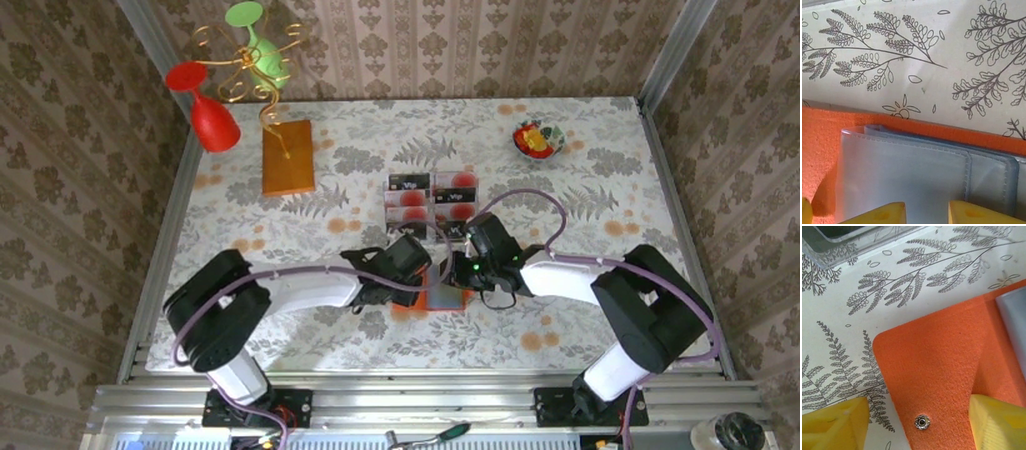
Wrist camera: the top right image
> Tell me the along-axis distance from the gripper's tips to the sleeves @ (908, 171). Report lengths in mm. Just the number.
10
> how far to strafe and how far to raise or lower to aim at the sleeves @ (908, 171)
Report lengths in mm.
left: 7 / up: 11
